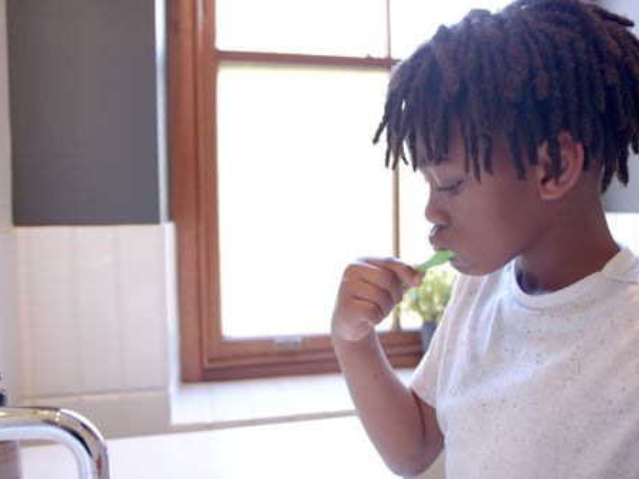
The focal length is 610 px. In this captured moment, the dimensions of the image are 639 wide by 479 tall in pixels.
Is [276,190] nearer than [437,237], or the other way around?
[437,237]

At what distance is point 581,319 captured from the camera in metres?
0.53

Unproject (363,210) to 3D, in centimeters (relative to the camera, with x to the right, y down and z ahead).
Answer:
(11, -7, 156)

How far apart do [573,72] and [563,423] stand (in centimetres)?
30

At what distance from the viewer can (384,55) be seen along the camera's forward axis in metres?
1.54

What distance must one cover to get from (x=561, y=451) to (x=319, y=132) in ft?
3.68

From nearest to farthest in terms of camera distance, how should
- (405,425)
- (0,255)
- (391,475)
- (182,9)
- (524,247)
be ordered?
(524,247)
(405,425)
(391,475)
(0,255)
(182,9)

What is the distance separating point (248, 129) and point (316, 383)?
0.63 meters

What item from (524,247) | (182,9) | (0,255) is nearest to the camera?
(524,247)

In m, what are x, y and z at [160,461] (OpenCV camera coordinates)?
(-0.24, 0.34, 0.97)

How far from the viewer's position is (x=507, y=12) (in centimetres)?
54

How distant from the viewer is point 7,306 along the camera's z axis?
1.11m

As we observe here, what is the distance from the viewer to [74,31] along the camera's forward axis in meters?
1.20

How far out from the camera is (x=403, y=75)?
57cm

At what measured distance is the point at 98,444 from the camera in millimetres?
555

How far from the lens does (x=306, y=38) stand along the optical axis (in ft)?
4.95

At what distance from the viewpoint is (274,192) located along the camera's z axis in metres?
1.52

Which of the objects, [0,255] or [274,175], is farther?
[274,175]

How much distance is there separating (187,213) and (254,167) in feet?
0.65

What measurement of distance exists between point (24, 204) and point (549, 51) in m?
1.02

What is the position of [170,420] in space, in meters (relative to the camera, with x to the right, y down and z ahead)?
(-0.30, 0.36, 1.25)

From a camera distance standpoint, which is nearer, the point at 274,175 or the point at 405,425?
the point at 405,425
